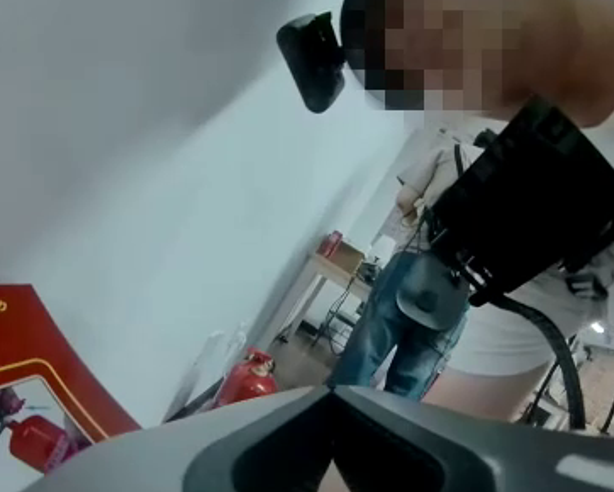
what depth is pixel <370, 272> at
about 1191mm
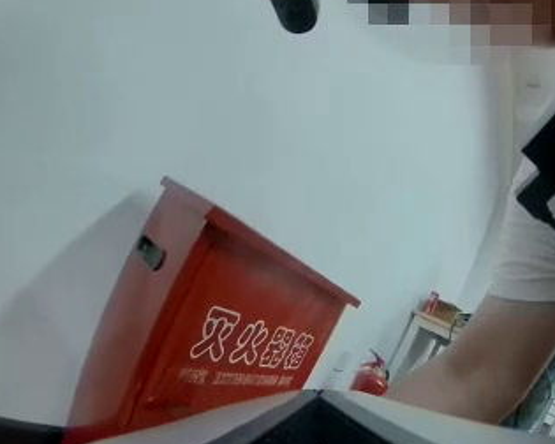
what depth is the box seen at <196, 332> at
about 267mm
